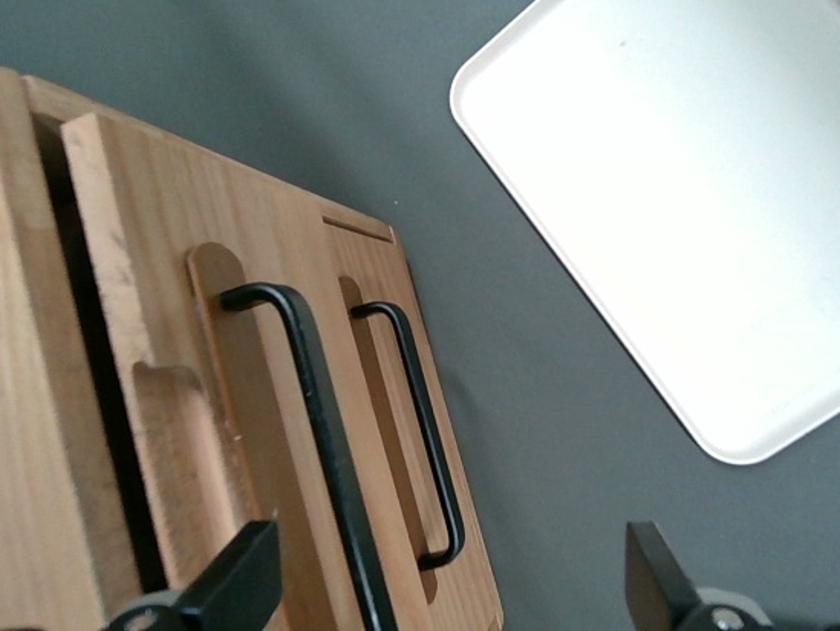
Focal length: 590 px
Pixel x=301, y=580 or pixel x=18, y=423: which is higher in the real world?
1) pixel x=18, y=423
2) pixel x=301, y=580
1
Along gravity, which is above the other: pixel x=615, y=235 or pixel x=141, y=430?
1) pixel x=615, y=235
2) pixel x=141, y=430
2
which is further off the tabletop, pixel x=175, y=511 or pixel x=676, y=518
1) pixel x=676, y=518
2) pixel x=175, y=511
2
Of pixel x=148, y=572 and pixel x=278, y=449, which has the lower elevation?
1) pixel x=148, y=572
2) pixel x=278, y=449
2
